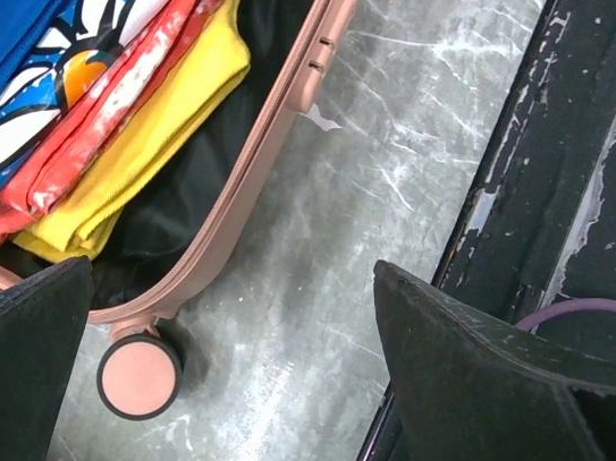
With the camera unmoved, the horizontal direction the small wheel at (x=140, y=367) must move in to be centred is right.
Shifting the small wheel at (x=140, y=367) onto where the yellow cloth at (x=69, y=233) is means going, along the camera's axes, 0.047 metres to the left, 0.086 metres up and 0.005 metres forward.
